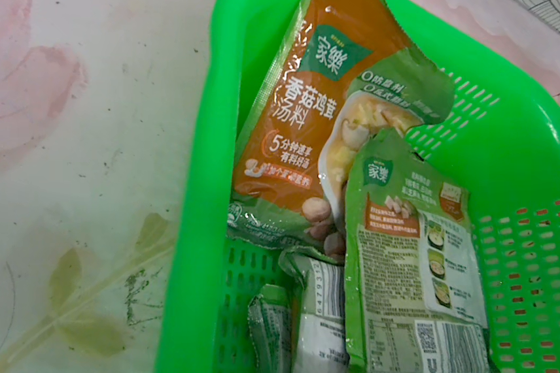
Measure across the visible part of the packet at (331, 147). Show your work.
Real span ≈ 12.7 cm
Opposite edges: (284, 247), (393, 18)
Span in the image = √((393 - 284)² + (247 - 18)²) = 254 px
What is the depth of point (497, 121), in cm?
29.3
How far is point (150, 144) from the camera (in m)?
0.243
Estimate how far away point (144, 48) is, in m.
0.262
